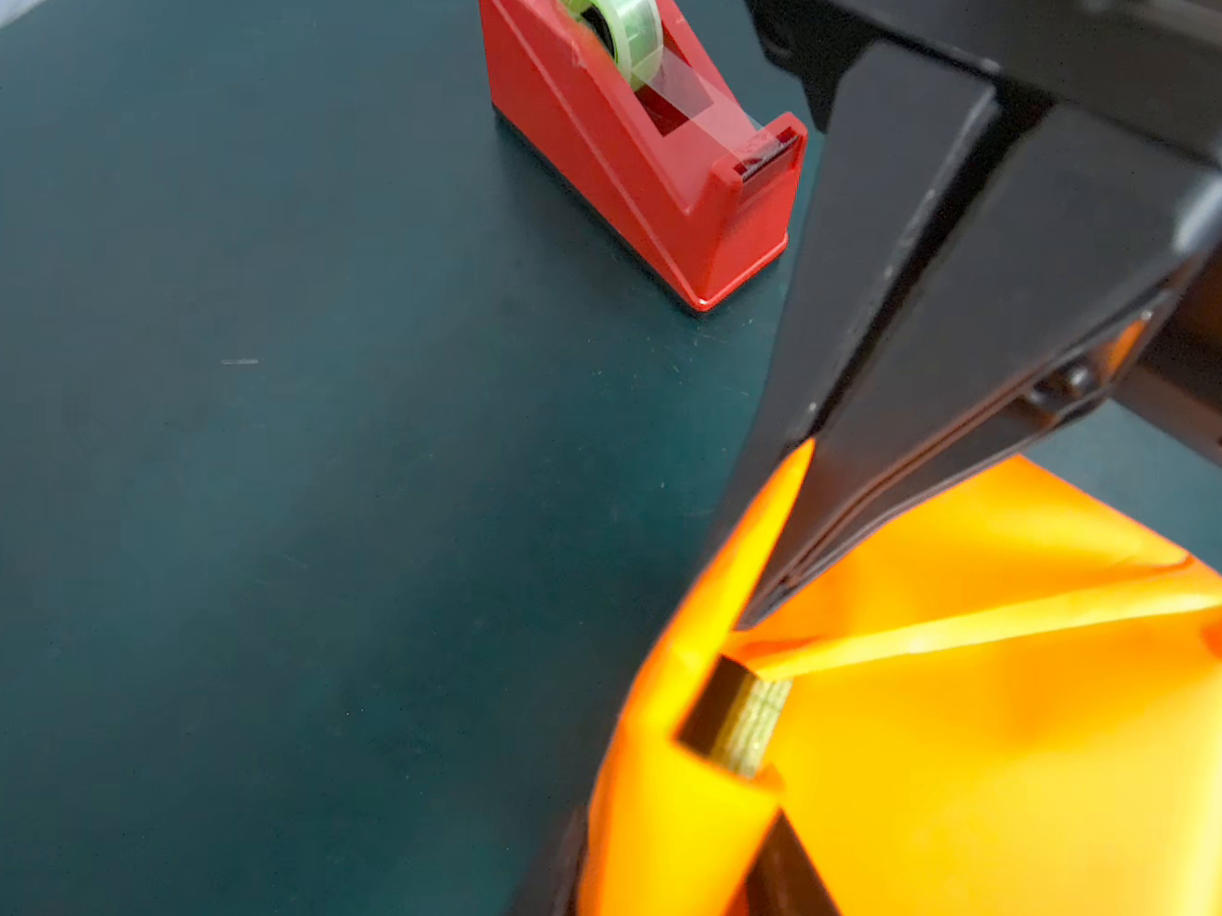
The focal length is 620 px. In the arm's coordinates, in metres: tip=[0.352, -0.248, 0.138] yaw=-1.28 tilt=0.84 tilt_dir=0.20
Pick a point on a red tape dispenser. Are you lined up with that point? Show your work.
Red tape dispenser: pixel (606, 84)
Spot straight below the gripper: (618, 795)
Error right in the picture ≈ -0.013 m
Error up in the picture ≈ 0.239 m
Picture right, in the arm's axes = (cos(yaw), sin(yaw)) = (cos(-1.28), sin(-1.28)) = (0.287, -0.958)
Picture up, in the arm's axes = (-sin(yaw), cos(yaw)) = (0.958, 0.287)
Move = error right × picture right + error up × picture up = -0.013 × (0.287, -0.958) + 0.239 × (0.958, 0.287) = (0.225, 0.081) m
Goal = tip + move = (0.352, -0.248) + (0.225, 0.081) = (0.577, -0.167) m
Distance to move = √(0.225² + 0.081²) = 0.239 m
Lined up (within 0.02 m)? 0.239 ≥ 0.02, so no
